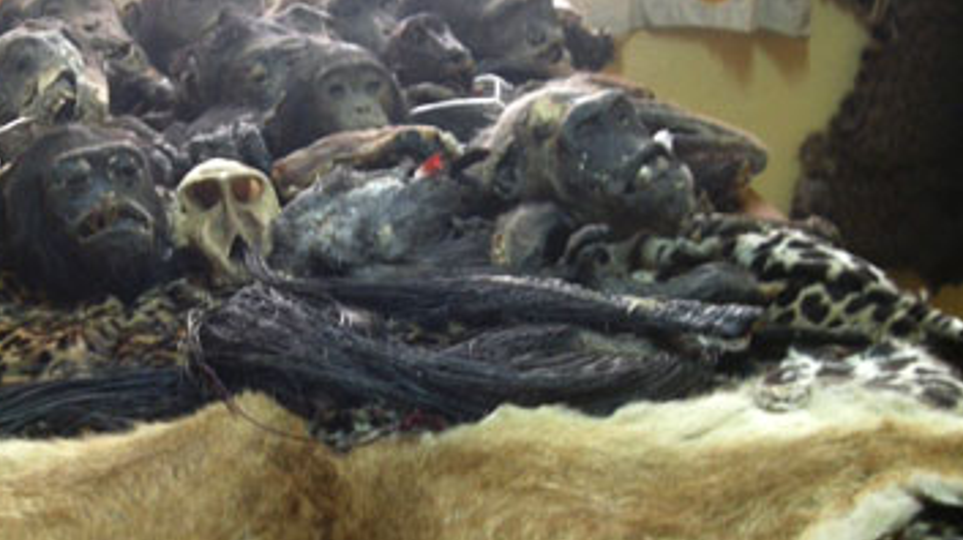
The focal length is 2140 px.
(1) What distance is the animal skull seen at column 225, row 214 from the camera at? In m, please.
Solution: 2.18
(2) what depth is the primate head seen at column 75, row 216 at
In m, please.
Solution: 2.12
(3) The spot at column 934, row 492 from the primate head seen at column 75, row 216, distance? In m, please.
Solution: 0.88
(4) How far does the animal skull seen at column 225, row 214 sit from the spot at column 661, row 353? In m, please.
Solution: 0.50
